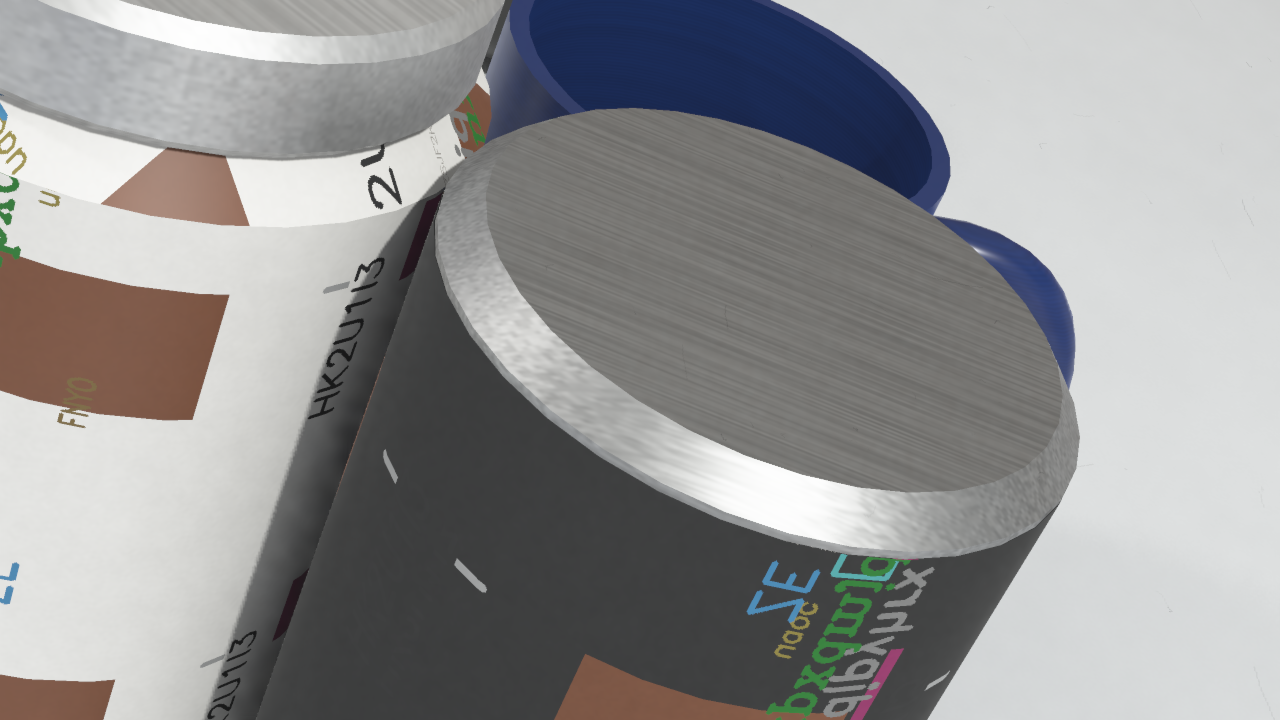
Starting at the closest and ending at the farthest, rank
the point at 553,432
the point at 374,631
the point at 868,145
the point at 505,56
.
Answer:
the point at 553,432, the point at 374,631, the point at 505,56, the point at 868,145

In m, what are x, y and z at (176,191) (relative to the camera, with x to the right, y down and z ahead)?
(-0.047, -0.017, 0.214)

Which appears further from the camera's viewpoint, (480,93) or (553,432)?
(480,93)

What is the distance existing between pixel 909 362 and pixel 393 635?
0.062 m

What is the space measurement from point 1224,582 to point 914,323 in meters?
0.213

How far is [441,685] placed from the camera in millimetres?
219

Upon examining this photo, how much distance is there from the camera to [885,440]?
8.18 inches

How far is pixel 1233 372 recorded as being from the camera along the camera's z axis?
0.488 meters

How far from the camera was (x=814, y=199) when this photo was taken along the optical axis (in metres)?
0.243

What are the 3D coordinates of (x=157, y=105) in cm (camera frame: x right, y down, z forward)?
(-4.8, -2.5, 20.9)

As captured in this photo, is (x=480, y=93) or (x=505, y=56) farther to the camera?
(x=505, y=56)

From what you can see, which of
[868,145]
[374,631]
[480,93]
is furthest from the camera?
[868,145]

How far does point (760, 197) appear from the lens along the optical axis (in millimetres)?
238

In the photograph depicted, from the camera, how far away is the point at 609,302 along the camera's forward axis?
21.0 cm

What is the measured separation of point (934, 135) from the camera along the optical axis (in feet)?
1.054

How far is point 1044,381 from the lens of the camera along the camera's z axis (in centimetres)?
22.8

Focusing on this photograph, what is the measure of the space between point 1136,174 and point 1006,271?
0.249 metres

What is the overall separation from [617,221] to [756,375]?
1.01 inches

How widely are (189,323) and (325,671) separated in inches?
1.68

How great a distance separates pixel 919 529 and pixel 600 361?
0.114ft

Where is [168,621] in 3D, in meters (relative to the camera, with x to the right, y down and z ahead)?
(-0.057, 0.031, 0.252)

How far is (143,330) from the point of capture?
222mm
